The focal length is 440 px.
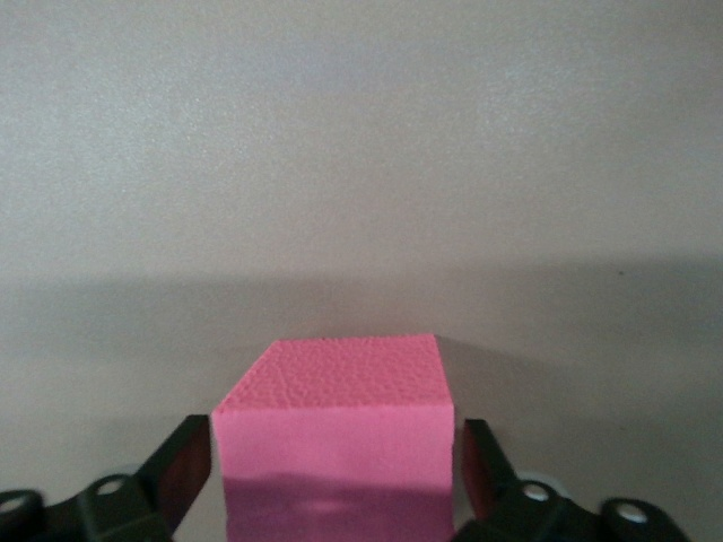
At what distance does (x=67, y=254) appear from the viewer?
0.165 meters

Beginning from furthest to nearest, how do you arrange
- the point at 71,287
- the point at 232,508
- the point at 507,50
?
1. the point at 71,287
2. the point at 507,50
3. the point at 232,508

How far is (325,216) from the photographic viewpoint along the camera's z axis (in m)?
0.155

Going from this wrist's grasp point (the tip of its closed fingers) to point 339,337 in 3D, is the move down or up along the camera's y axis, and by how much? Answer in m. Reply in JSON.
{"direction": "up", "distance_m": 0.040}

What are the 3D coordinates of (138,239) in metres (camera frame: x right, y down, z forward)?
(-0.084, -0.013, 0.162)

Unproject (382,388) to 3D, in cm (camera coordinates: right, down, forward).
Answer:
(0.5, 3.0, 11.7)

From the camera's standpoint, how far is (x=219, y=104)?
0.498 feet

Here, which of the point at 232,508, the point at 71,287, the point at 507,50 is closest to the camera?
the point at 232,508

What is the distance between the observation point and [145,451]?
175 millimetres

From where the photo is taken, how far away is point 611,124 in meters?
0.143

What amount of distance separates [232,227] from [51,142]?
7.4 centimetres

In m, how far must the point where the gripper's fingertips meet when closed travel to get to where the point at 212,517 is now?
0.065

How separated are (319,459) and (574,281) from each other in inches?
4.11

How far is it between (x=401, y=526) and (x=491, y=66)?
141mm

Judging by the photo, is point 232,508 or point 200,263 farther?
point 200,263

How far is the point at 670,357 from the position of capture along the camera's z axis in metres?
0.154

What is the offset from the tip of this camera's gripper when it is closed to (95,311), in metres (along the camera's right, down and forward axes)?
(-0.093, -0.049, 0.003)

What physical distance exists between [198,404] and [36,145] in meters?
0.113

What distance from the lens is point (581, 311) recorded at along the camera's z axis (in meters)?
0.154

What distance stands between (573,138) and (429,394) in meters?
0.098

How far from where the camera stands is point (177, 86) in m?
0.152

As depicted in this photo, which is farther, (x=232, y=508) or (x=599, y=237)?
(x=599, y=237)

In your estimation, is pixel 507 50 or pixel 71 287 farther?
pixel 71 287

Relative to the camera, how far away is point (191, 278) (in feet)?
0.532

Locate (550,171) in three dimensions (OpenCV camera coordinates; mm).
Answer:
(63, -35, 147)

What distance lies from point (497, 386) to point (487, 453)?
0.039m

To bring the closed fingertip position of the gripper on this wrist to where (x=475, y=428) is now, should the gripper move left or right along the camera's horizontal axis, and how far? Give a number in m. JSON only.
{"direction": "right", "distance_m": 0.045}
